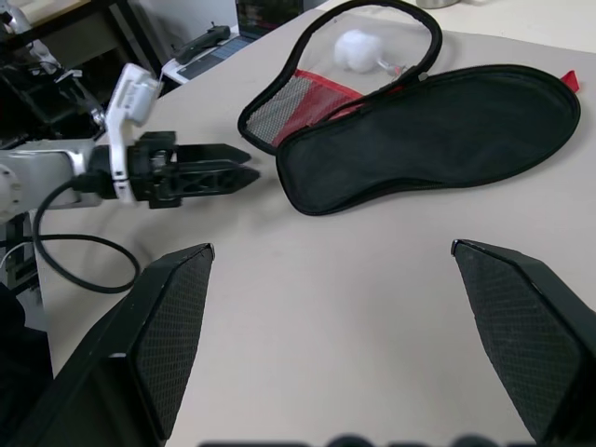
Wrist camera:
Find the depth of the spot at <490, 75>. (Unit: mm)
374 millimeters
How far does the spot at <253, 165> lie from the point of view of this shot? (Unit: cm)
41.1 centimeters
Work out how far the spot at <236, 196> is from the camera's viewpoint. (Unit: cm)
38.1 centimeters
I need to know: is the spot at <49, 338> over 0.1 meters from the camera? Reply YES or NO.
YES
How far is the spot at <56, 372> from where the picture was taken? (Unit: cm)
29.9 centimeters
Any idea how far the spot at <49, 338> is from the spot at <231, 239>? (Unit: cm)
18.5 centimeters
